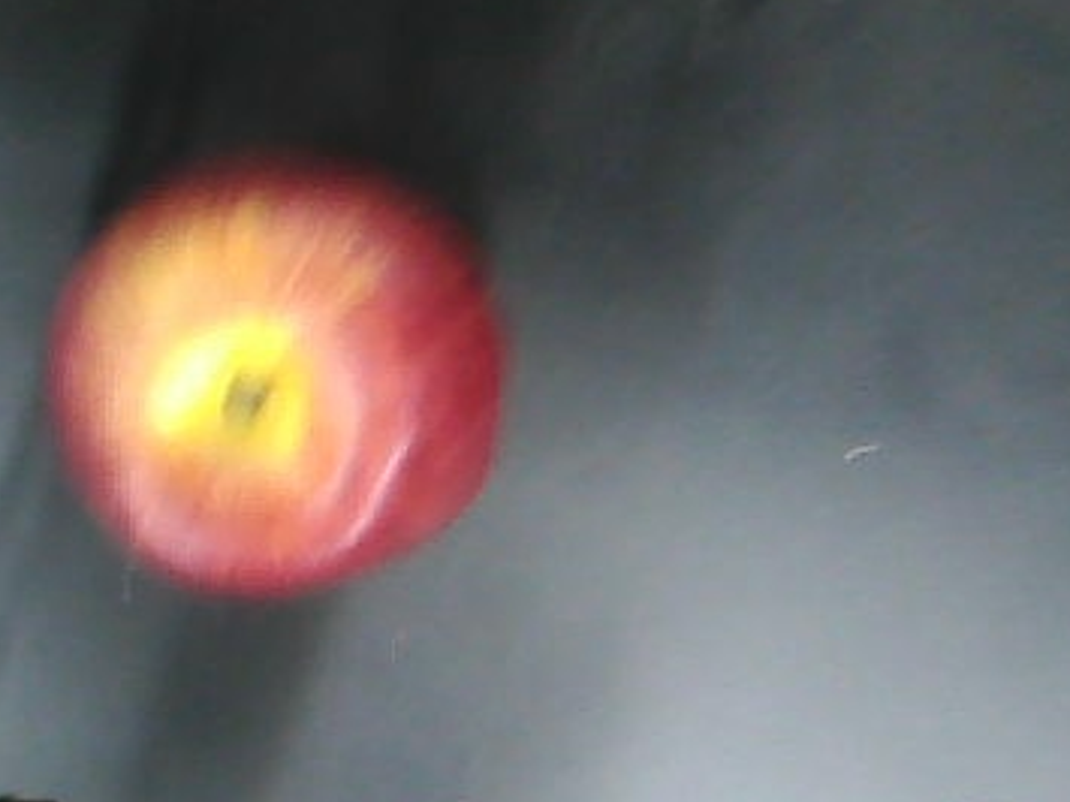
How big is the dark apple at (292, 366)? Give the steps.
True size ≈ 7.4 cm
Edge pixels: (65, 443), (488, 301)
Size in the image = √((488 − 65)² + (443 − 301)²) = 446 px
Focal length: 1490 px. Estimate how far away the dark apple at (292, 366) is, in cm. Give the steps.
Distance = focal length × true size / size in the image = 1490 × 7.4 / 446 = 24.7 cm
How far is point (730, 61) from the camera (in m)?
0.30
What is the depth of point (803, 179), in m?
0.30
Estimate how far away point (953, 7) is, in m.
0.30
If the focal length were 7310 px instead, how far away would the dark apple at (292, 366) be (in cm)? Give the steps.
Distance = focal length × true size / size in the image = 7310 × 7.4 / 446 = 121.3 cm
